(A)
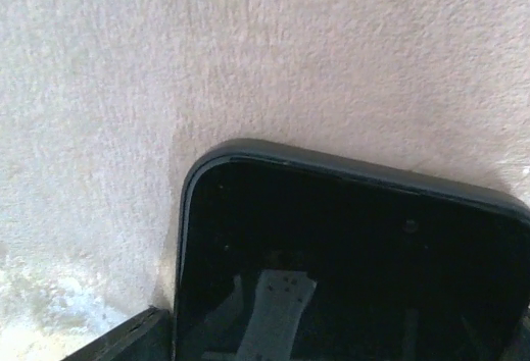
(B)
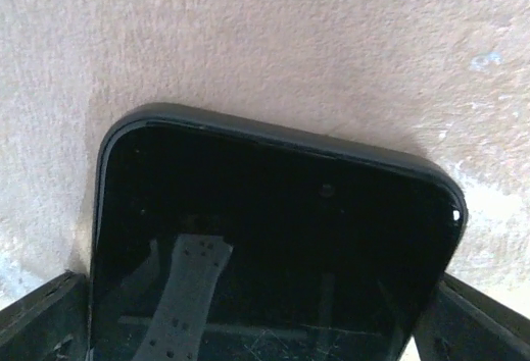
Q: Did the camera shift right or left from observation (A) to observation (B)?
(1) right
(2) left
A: 1
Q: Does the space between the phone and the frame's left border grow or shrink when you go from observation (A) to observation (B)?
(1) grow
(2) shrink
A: 2
